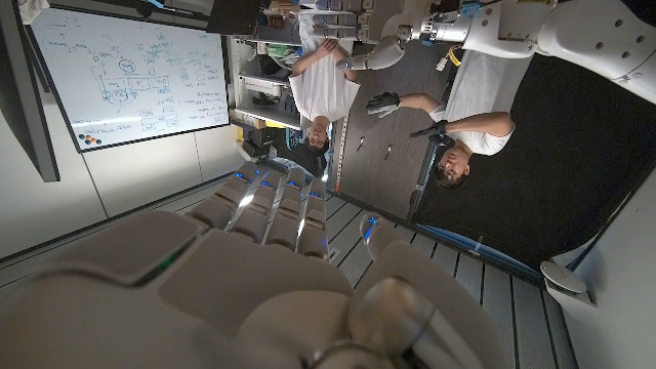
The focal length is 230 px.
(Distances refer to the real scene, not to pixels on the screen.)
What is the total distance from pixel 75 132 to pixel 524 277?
132.66 inches

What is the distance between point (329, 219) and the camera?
2303 millimetres

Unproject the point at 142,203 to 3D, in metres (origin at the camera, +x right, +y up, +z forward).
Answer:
(-1.682, -0.115, 2.118)

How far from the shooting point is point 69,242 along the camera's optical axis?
1.744 m

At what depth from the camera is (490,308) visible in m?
1.618

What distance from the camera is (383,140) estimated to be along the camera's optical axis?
2.152m

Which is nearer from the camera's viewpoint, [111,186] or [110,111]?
[110,111]

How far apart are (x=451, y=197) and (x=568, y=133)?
2.540 ft

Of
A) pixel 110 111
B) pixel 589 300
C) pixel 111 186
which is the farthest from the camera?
pixel 111 186

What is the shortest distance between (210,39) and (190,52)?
21.9cm

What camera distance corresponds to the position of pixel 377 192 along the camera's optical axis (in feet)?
7.732

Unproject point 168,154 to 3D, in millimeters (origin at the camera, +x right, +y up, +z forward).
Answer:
(-1460, 312, 2143)

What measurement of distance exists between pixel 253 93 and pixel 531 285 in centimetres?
294.0

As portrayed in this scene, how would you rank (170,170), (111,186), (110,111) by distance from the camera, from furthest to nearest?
(170,170) > (111,186) > (110,111)

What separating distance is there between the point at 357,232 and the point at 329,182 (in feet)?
2.322

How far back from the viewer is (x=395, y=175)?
220.0 cm

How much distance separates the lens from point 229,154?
8.684ft

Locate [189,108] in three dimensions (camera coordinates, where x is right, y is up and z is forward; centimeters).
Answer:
(-115.8, 65.3, 195.8)

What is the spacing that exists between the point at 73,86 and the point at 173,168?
91.4 centimetres

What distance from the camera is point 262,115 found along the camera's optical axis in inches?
87.75

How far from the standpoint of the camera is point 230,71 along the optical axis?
2184 millimetres

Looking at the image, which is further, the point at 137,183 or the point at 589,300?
the point at 137,183

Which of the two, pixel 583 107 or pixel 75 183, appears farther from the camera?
pixel 75 183
